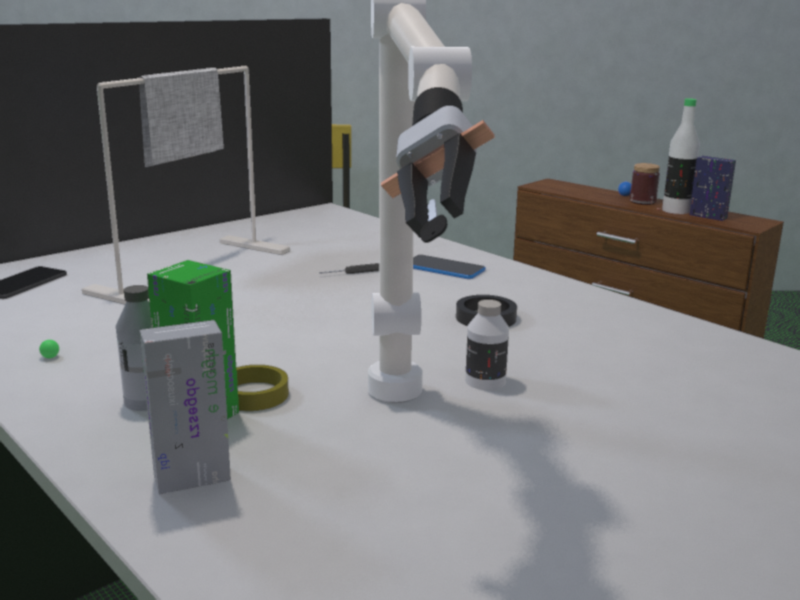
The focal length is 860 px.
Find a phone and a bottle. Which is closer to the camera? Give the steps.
Phone: pixel (28, 280), depth ≈ 155.1 cm
Bottle: pixel (487, 348), depth ≈ 115.5 cm
Compare the depths: 115.5 < 155.1
Closer: bottle
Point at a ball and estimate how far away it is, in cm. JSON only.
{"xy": [49, 348], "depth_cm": 124.0}
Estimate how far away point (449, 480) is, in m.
0.961
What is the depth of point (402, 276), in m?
1.094
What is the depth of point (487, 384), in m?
1.174
